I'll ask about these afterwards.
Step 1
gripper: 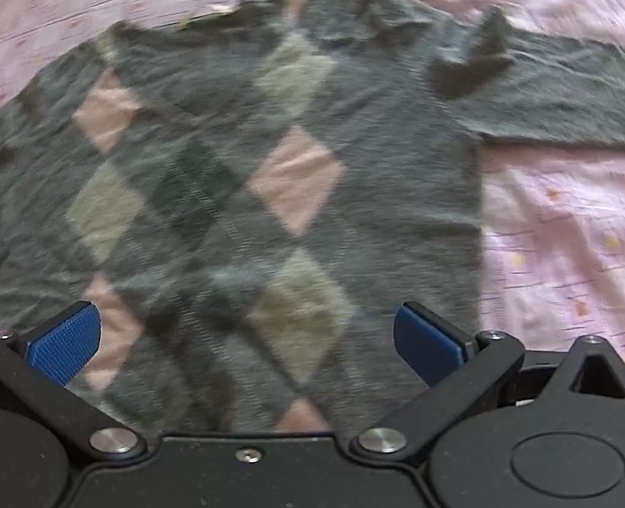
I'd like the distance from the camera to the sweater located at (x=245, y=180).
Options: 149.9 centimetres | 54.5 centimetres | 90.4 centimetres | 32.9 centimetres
32.9 centimetres
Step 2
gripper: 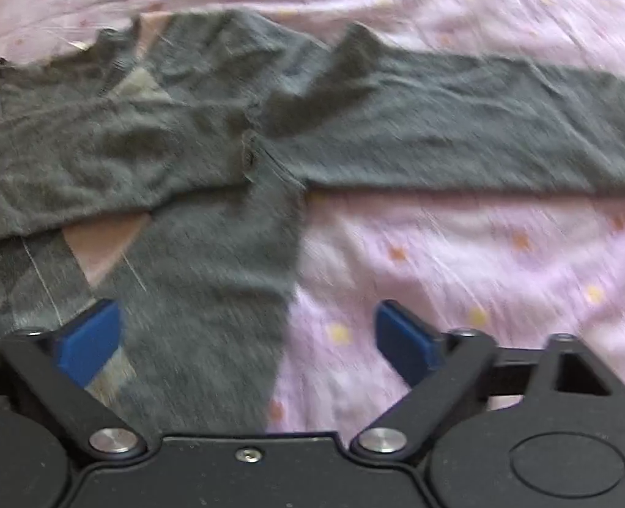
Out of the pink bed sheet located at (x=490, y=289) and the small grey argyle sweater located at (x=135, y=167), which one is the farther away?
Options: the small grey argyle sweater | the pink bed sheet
the small grey argyle sweater
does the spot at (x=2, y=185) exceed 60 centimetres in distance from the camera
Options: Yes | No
No
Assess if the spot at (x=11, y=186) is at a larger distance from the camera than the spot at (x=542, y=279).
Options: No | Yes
Yes
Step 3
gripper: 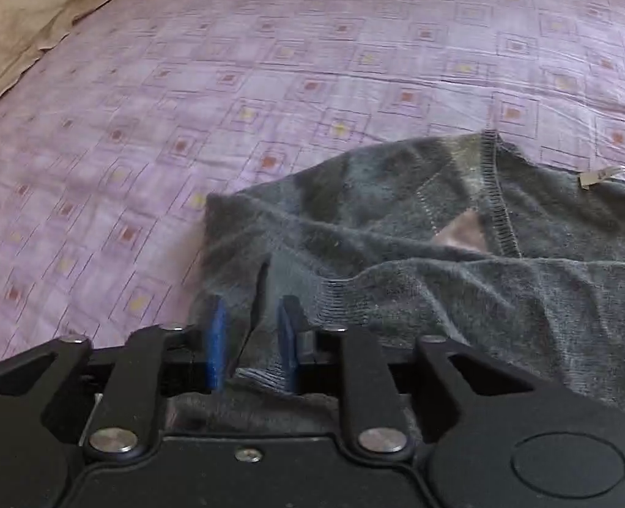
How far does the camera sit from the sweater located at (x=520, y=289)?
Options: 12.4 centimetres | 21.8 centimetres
21.8 centimetres
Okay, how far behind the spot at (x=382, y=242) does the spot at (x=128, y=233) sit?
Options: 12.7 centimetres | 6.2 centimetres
6.2 centimetres
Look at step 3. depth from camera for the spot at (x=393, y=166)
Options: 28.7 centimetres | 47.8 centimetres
28.7 centimetres
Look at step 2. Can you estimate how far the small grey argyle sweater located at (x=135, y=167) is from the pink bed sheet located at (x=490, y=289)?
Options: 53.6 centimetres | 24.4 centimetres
24.4 centimetres
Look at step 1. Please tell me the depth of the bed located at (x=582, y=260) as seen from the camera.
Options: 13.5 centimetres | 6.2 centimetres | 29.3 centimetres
29.3 centimetres
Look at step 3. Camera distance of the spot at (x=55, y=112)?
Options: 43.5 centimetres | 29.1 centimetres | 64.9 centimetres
43.5 centimetres
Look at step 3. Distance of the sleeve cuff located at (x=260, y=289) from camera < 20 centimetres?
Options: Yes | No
No
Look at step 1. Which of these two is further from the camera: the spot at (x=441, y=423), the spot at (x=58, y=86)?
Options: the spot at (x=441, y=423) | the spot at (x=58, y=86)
the spot at (x=58, y=86)
